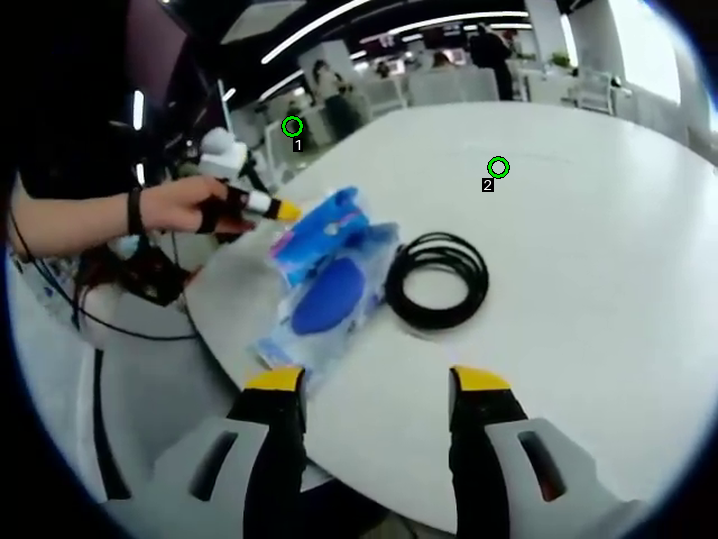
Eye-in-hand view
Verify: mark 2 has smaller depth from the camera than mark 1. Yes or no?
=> yes
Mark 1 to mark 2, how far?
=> 450.9 cm
